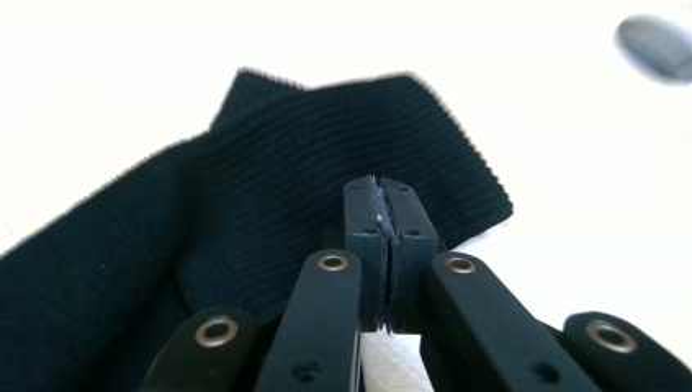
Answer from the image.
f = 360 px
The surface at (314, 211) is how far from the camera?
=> 11.5 centimeters.
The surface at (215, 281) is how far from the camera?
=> 10.6 centimeters.
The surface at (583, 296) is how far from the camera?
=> 13.4 centimeters.
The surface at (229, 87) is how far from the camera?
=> 14.5 centimeters.
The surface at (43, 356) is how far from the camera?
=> 8.6 centimeters.
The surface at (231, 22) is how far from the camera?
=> 17.2 centimeters.
